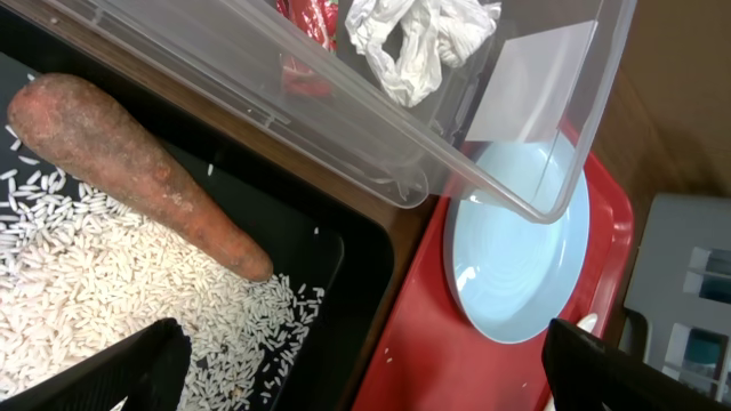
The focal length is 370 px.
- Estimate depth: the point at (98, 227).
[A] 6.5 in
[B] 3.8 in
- A
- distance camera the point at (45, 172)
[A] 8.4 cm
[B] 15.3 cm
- B
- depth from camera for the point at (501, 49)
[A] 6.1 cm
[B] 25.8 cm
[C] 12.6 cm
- B
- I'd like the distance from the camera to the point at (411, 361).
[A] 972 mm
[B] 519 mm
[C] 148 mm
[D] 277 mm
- D
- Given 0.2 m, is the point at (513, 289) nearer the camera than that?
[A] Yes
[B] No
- B
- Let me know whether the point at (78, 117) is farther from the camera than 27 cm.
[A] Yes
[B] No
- B
